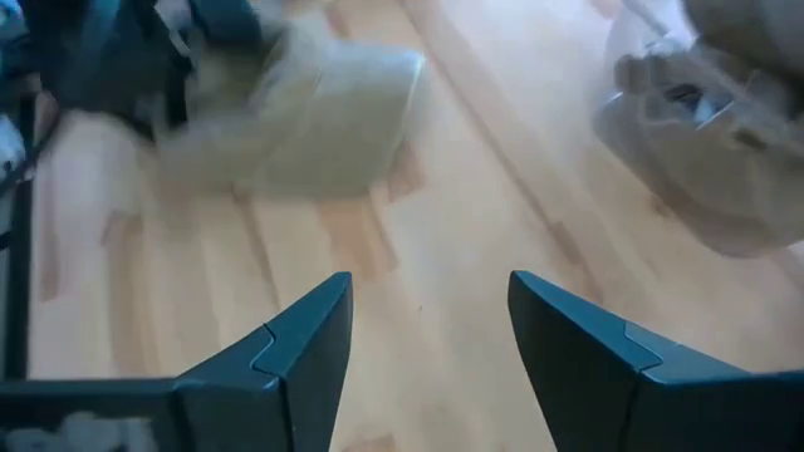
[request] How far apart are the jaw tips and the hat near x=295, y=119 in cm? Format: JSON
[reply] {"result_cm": 23.5}
